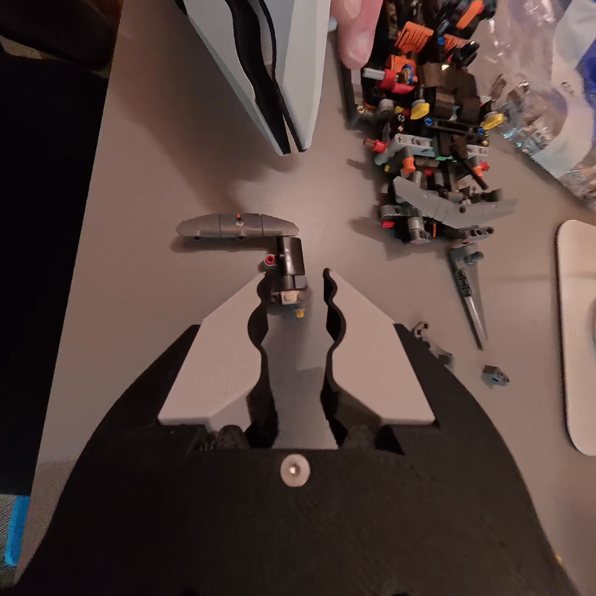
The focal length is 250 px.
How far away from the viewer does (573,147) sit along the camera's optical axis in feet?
0.765

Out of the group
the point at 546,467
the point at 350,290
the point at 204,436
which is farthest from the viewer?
the point at 546,467

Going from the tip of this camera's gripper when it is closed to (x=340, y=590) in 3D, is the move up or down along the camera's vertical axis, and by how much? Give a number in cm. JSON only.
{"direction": "down", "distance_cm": 5.8}

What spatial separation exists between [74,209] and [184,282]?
0.131 metres

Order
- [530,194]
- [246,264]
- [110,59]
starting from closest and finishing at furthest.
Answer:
[246,264]
[530,194]
[110,59]

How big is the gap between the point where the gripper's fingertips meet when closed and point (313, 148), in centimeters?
9.6

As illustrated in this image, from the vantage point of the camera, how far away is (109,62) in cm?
30.0

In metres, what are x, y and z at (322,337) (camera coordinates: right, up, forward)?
(0.016, -0.027, 0.167)

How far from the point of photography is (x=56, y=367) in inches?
4.84

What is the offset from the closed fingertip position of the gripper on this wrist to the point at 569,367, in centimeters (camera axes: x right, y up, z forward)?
(25.2, -7.9, 8.0)

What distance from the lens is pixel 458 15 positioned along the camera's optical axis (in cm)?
17.5

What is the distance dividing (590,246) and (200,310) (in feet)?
1.263

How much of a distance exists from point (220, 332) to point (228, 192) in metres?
0.105

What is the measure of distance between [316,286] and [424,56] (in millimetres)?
192

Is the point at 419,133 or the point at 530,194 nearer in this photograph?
the point at 419,133

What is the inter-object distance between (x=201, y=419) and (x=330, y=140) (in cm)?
19.6

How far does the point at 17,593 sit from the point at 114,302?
117mm

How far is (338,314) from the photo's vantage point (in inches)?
3.90

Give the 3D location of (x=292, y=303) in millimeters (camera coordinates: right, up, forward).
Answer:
(-3, -3, 147)

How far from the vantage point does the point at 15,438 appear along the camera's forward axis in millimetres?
232

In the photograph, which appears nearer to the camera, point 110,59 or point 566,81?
point 566,81

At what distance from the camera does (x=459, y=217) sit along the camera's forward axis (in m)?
0.173

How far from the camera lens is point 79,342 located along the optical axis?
0.127 m

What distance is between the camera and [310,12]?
0.287 feet

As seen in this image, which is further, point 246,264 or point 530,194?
point 530,194

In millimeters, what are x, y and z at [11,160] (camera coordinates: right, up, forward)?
(-230, 111, 201)

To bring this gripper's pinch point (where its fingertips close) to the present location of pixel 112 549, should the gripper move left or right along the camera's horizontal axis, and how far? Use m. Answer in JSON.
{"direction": "left", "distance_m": 0.030}
